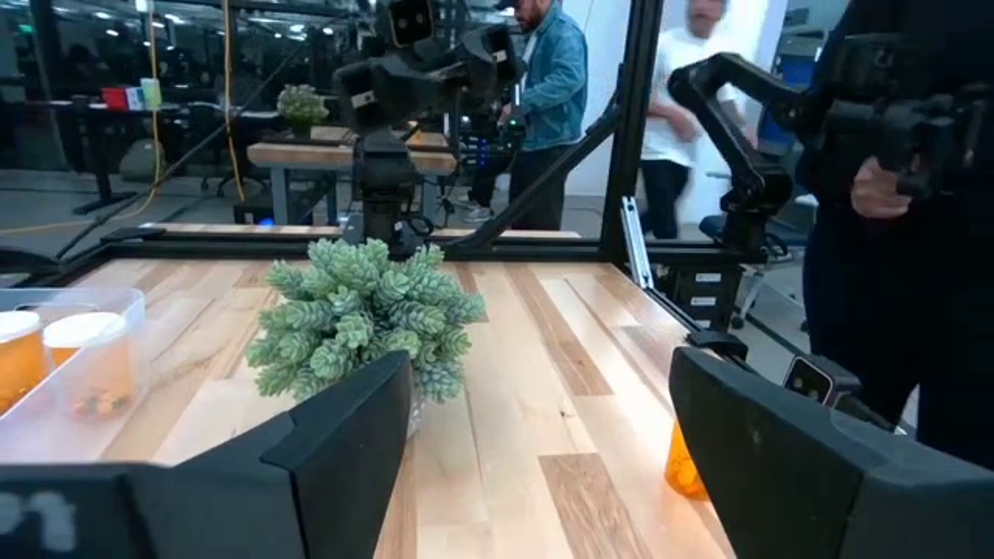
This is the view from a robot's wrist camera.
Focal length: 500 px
How deep is the orange container located at column 22, row 350 relative to the fingertips, in the gripper's pointing direction?
[a] 22 cm
[b] 38 cm
[a]
Is the gripper going to be short of the white cap located at column 90, row 328 even after moving 10 cm in the direction it points?
[a] No
[b] Yes
[b]
Is the tool tip left of the orange container located at column 22, row 350?
[a] No
[b] Yes
[a]
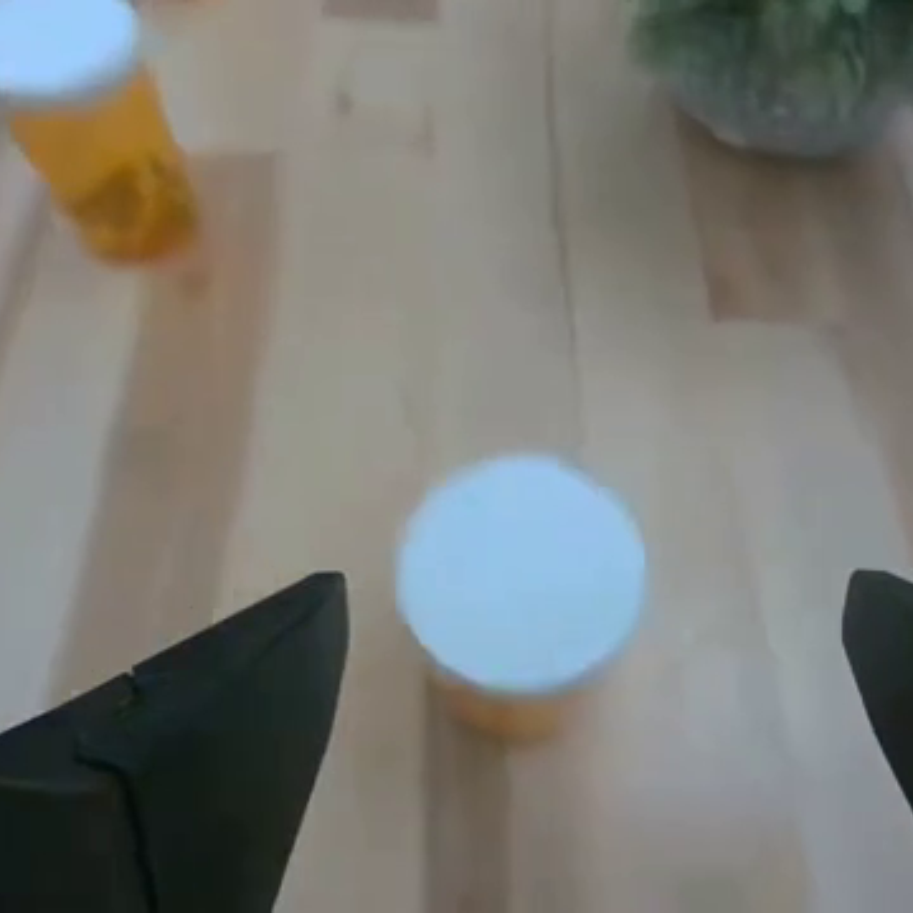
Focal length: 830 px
How deep is the orange container located at column 46, row 51 relative to the fingertips, in the gripper's pointing direction?
[a] 20 cm
[b] 7 cm
[c] 10 cm
[d] 14 cm
[d]
Is the gripper going to be short of the white cap located at column 521, row 584 even after moving 6 cm in the direction it points?
[a] No
[b] Yes
[a]
Is the tool tip left of the white cap located at column 521, row 584?
[a] Yes
[b] No
[b]
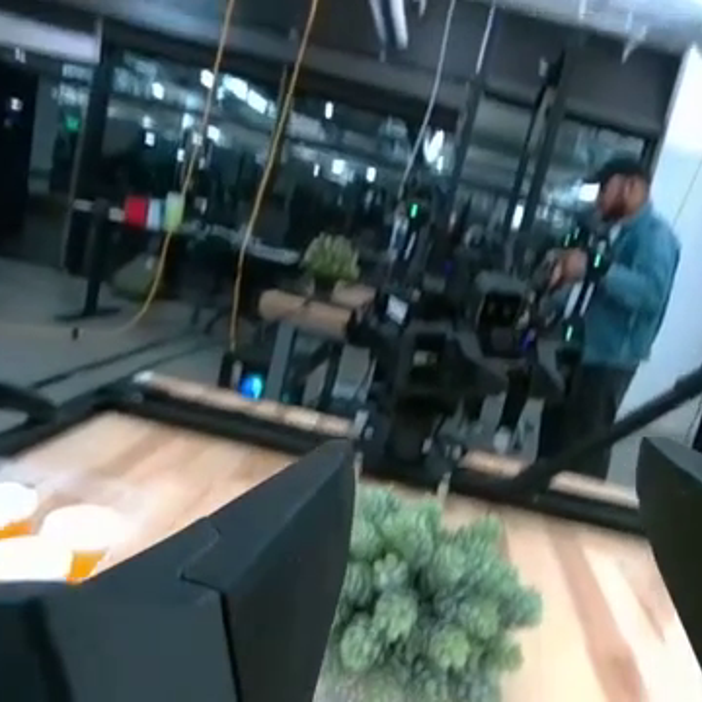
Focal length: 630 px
How deep is the white cap located at column 18, row 558 relative to the fingertips, in the gripper's pointing direction?
[a] 11 cm
[b] 18 cm
[b]
Is the tool tip left of the white cap located at column 18, row 558?
[a] Yes
[b] No
[b]
